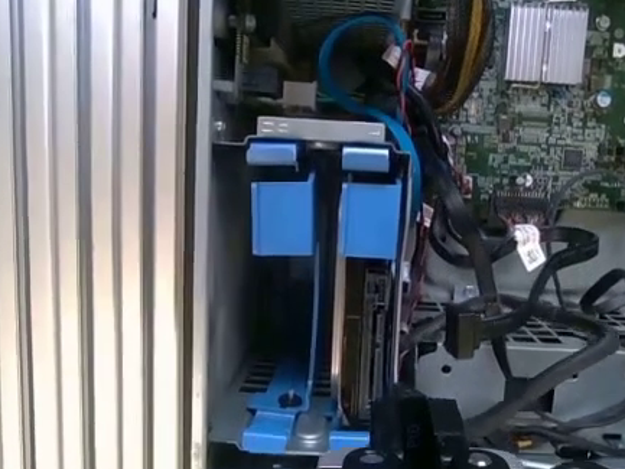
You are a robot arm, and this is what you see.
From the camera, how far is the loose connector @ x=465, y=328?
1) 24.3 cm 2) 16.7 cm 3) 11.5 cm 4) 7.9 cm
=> 2
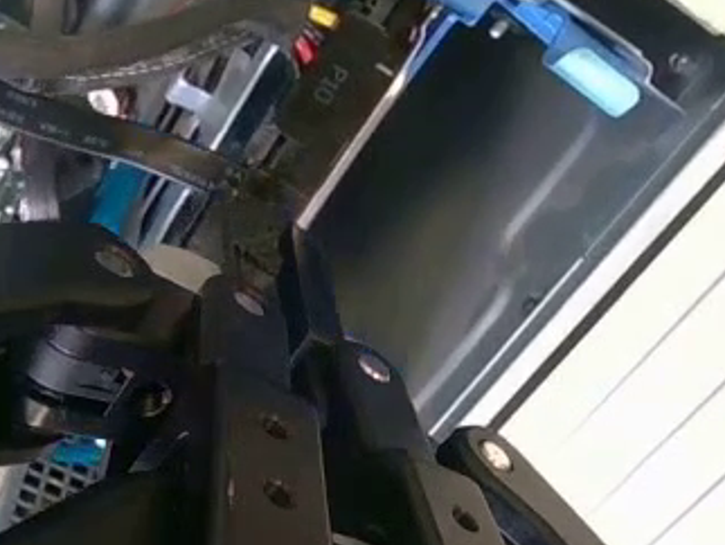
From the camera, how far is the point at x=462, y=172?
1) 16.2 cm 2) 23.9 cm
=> 2
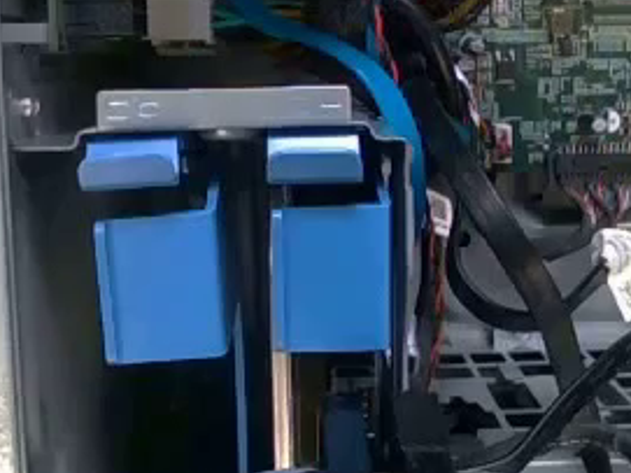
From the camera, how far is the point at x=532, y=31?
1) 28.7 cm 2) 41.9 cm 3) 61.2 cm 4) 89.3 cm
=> 1
